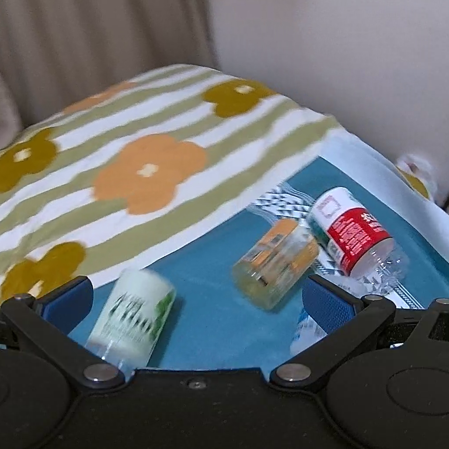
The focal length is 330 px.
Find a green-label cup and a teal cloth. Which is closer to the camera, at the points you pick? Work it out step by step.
Green-label cup: at (134, 321), depth: about 28.1 cm
Teal cloth: at (209, 321), depth: about 33.0 cm
Depths: 28.1 < 33.0
Closer to the camera: green-label cup
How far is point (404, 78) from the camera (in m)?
0.673
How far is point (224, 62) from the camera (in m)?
1.345
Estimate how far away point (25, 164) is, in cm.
92.2
